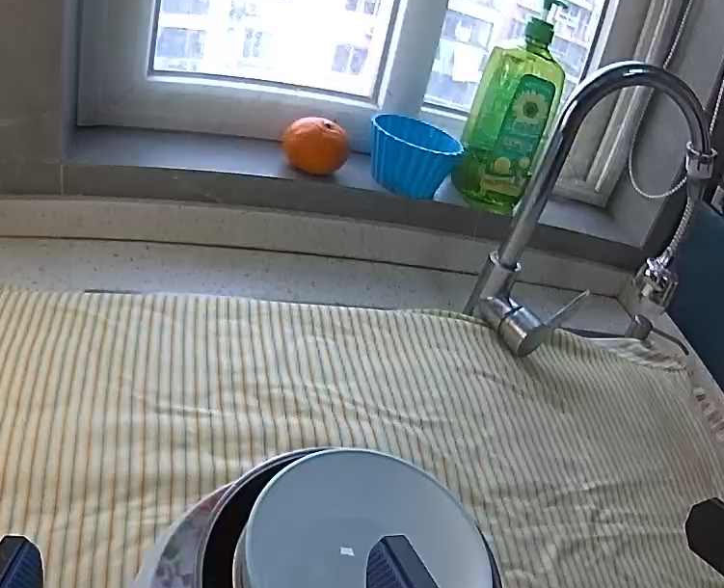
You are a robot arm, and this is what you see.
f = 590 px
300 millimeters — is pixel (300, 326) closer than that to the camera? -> No.
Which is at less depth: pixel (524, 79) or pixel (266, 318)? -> pixel (266, 318)
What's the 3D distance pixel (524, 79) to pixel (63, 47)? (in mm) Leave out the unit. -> 499
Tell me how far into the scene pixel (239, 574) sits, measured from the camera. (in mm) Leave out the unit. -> 199
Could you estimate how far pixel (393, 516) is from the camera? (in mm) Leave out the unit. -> 252
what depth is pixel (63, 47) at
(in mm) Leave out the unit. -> 486
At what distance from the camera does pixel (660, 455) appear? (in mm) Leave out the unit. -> 544
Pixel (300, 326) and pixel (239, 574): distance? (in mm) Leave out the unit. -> 335
